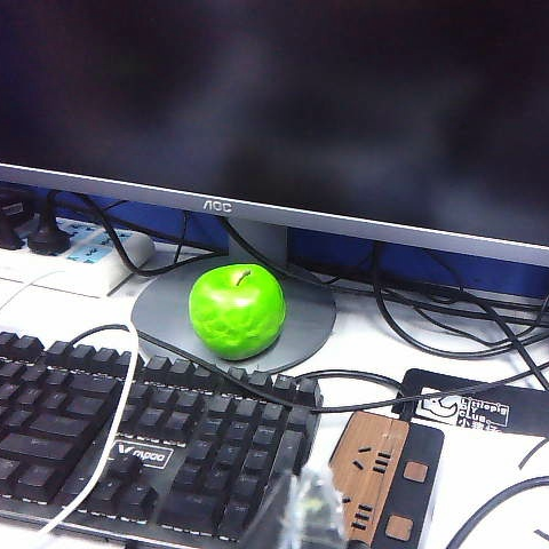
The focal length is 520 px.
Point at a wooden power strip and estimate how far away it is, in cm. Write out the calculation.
Location: (380, 474)
Edges: (333, 472), (432, 493)
Size in pixels = √((432 − 333)² + (493 − 472)²) = 101 px
Actual size ≈ 6.4 cm
Distance = focal length × actual size ÷ size in pixels = 520 × 6.4 ÷ 101 = 33.0 cm
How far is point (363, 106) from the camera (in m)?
0.36
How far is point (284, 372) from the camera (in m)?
0.46
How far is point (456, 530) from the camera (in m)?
0.34
